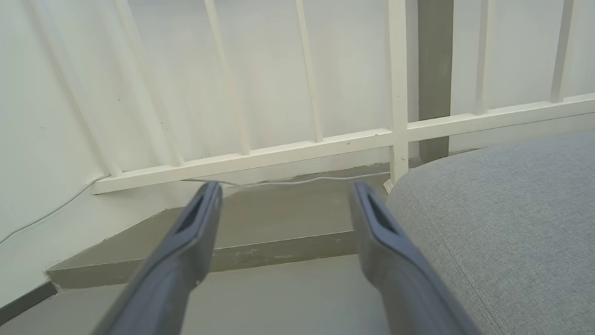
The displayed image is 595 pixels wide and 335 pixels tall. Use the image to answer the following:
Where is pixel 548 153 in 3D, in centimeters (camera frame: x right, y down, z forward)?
(31.7, -1.8, 41.7)

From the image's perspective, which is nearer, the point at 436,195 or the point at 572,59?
the point at 436,195

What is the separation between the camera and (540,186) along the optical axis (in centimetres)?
36.4

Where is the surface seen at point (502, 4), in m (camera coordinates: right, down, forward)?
(0.462, -0.366, 0.732)

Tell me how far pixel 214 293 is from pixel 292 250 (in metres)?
0.215

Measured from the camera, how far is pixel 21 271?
76.9 cm

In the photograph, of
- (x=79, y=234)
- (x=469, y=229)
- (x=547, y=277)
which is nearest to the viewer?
(x=547, y=277)

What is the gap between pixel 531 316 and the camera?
0.833 feet

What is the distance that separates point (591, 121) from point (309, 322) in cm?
88.7

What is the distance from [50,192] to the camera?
0.782 meters

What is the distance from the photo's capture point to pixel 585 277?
0.258m

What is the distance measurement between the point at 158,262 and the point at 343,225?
2.428 ft

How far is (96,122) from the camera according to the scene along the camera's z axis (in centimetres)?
80.3

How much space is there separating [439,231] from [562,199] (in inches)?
4.80

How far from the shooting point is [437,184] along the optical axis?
435 millimetres

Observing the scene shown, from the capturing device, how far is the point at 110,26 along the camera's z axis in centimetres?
80.1

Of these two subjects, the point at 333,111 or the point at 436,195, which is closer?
the point at 436,195

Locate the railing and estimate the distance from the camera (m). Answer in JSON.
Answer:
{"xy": [312, 150], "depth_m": 0.819}
